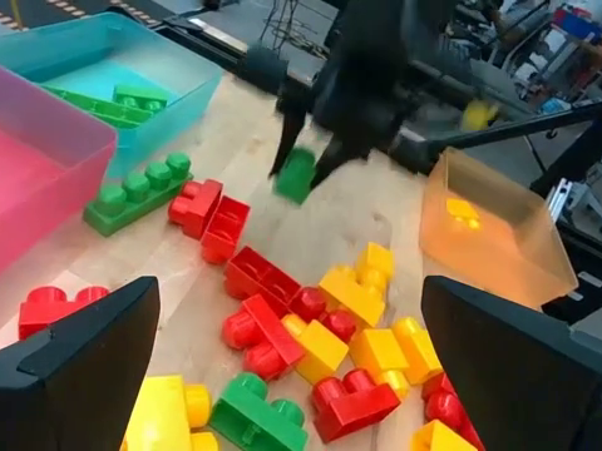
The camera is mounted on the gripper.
<question>From the camera's spot, on which side of the small green block at column 126, row 201 should I tell someone to look for the red block at column 253, row 331, right or left?
[A] left [B] right</question>
<answer>B</answer>
<question>Which object has less sideways clearance from the picture's left border, the red block at column 253, row 331 or the yellow block at column 413, row 337?
[A] the yellow block [B] the red block</question>
<answer>B</answer>
<question>A tool is carried from the yellow block at column 413, row 337 straight over to the small green block at column 126, row 201. Does it head left or right in the picture?
[A] right [B] left</question>
<answer>B</answer>
